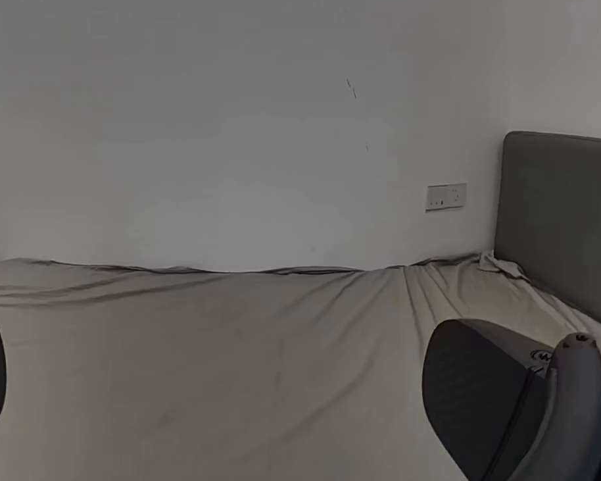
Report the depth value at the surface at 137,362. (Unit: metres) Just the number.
0.82

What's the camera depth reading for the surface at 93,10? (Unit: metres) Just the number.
0.96

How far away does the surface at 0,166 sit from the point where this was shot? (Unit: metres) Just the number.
1.09

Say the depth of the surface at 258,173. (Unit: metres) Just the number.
1.25

